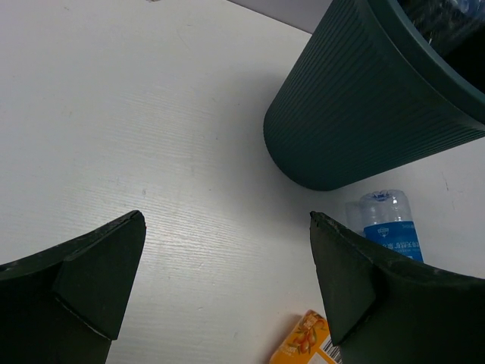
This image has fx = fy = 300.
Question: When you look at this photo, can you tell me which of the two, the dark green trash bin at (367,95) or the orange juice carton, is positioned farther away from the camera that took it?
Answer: The orange juice carton is farther.

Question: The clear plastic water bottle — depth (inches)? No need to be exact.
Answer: Estimated at 15 in.

